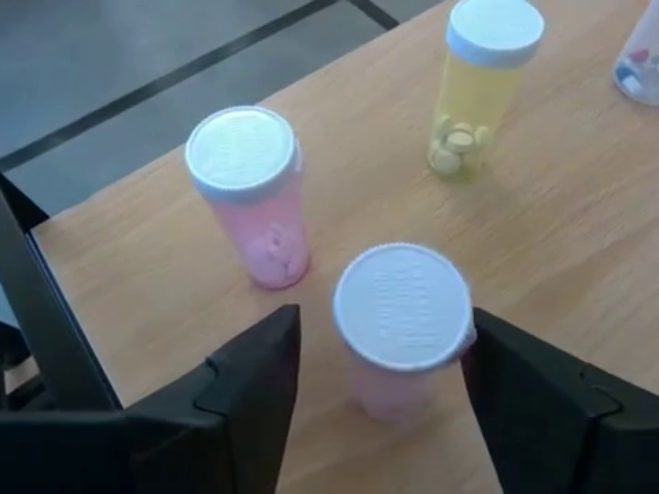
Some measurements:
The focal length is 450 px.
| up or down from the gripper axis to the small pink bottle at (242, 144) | up |
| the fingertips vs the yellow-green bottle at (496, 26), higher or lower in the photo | lower |
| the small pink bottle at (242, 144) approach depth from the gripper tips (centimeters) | 0.7 |
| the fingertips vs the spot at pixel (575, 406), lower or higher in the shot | higher |
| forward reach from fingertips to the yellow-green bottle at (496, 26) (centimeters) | 4.0 |
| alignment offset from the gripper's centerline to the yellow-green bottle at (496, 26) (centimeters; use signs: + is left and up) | (-3.1, 7.2) |
